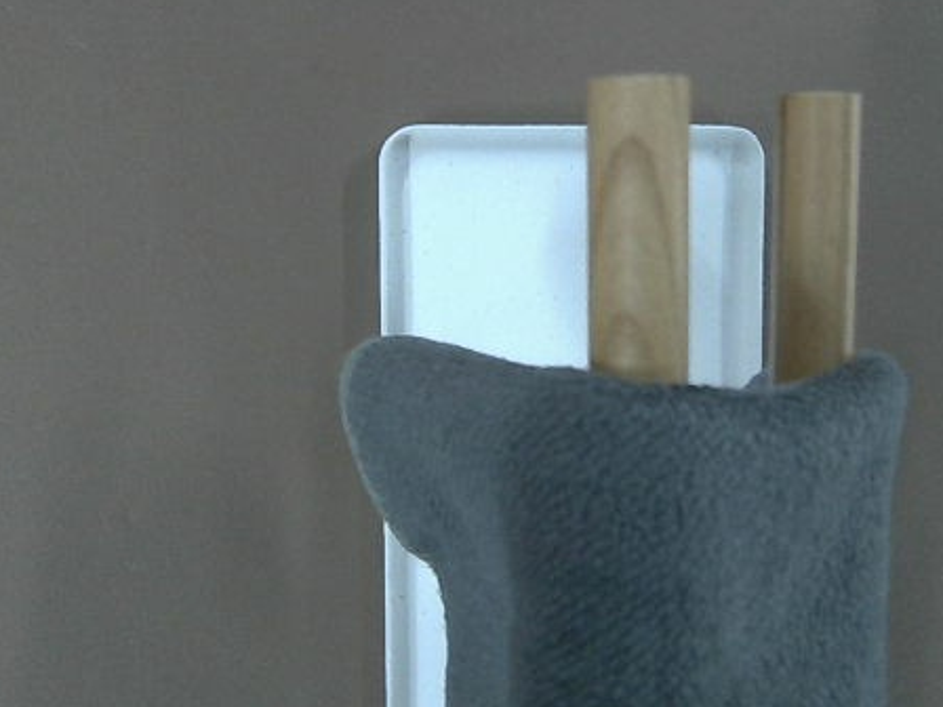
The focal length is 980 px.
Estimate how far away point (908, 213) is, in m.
0.289
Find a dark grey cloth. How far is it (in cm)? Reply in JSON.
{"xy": [657, 558], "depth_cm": 11.9}
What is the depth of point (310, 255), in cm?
26.4
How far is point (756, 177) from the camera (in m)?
0.280
